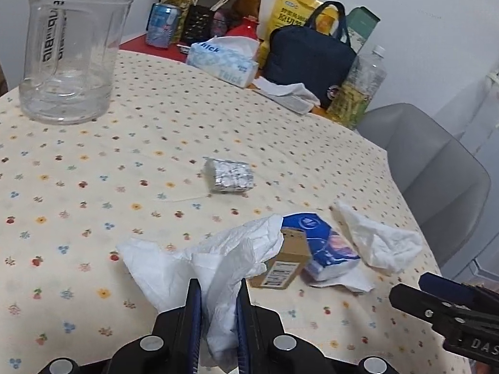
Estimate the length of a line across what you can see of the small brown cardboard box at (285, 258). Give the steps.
Real size ≈ 5.2 cm
Opposite edges: (267, 287), (303, 231)
Apparent size = √((303 - 267)² + (287 - 231)²) = 67 px
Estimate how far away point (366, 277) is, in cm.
27.9
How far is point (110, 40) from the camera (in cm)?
26.9
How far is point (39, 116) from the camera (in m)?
0.276
